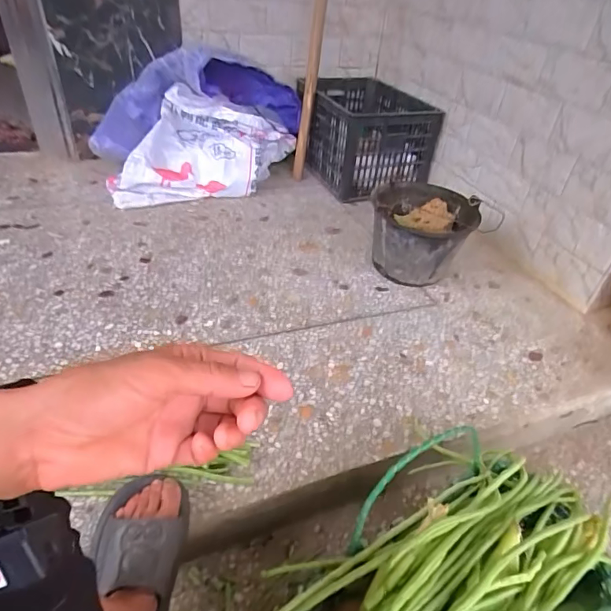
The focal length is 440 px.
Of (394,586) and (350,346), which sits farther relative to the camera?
(350,346)

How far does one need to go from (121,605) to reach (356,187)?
4.096ft

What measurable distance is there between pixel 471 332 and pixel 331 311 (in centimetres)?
32.3

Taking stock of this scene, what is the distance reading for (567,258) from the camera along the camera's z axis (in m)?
1.07

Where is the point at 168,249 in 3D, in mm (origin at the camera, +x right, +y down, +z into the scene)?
(-354, -145, 1141)

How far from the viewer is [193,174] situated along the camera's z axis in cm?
135.1

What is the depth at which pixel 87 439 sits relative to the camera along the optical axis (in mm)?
221

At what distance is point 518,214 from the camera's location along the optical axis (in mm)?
1185

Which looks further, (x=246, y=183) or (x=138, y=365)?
(x=246, y=183)

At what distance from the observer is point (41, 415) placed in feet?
0.70

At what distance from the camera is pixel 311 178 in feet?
5.01

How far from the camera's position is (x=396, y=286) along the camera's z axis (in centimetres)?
110.8

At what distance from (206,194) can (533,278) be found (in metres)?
0.96

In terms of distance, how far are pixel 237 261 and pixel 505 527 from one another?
83.9cm

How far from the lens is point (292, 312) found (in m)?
1.00

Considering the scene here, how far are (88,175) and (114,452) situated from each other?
1411 millimetres

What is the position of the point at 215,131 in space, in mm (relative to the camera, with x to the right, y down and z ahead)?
(-294, -569, 1444)

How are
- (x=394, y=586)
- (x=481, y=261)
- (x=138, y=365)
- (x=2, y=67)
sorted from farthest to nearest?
(x=2, y=67) → (x=481, y=261) → (x=394, y=586) → (x=138, y=365)

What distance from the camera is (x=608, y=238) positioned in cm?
98.5

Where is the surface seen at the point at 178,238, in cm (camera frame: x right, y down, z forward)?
(-33.6, -17.6, 117.1)

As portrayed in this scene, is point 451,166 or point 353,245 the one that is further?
point 451,166

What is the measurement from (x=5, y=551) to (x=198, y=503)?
0.46 metres

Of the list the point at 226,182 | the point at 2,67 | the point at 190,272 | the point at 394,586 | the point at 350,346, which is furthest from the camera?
the point at 2,67
